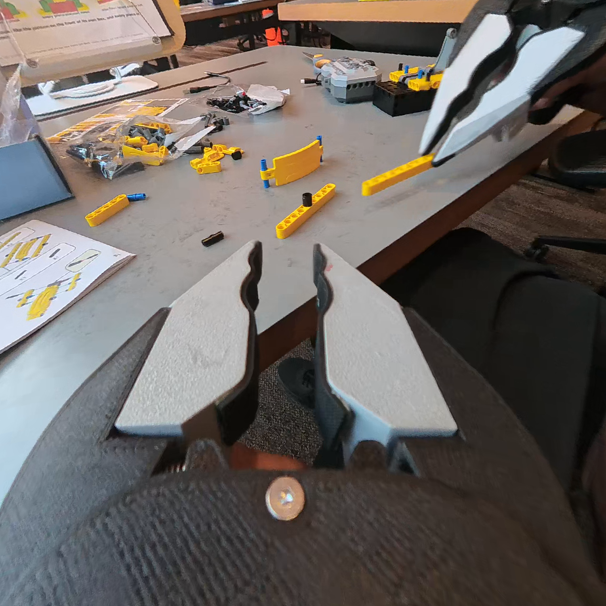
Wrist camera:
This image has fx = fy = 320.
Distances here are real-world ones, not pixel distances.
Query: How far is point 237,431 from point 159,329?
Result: 3.4 cm
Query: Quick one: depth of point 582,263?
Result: 112.6 cm
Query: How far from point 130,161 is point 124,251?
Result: 15.1 cm
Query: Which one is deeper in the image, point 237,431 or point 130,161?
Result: point 130,161
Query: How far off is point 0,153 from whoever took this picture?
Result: 23.0 cm
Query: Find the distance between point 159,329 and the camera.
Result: 8.6 cm
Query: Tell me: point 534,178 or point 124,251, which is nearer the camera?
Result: point 124,251
